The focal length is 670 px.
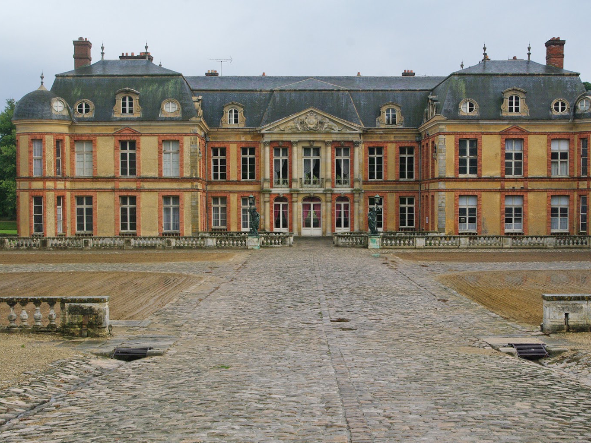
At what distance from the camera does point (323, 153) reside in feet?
143

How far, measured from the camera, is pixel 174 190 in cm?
4052

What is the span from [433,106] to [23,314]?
33691 millimetres

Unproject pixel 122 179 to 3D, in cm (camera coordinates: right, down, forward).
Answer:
(-1049, -255, 4064)

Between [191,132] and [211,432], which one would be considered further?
[191,132]

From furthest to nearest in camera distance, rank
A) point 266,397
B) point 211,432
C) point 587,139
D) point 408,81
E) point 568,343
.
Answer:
point 408,81 → point 587,139 → point 568,343 → point 266,397 → point 211,432

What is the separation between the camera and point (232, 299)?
16955 mm

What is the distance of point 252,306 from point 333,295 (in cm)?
267

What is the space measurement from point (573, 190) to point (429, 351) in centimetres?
3253

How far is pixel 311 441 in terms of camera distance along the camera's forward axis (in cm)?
628

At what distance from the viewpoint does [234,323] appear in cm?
1355

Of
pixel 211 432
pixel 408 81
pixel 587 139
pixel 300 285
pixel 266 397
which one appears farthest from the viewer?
pixel 408 81

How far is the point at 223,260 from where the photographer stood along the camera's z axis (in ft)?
92.7

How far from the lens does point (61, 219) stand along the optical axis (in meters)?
39.9

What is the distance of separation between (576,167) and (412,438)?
121 ft

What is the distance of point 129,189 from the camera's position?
133ft

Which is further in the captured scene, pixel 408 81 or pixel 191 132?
pixel 408 81

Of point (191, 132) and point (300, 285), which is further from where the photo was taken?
point (191, 132)

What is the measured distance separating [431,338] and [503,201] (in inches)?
1183

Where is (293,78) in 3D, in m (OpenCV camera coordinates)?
(-0.14, -10.55, 49.11)

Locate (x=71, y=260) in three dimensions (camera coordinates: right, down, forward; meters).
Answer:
(-9.52, 1.64, 28.54)

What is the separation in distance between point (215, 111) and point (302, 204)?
861 cm

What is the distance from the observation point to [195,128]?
4011cm
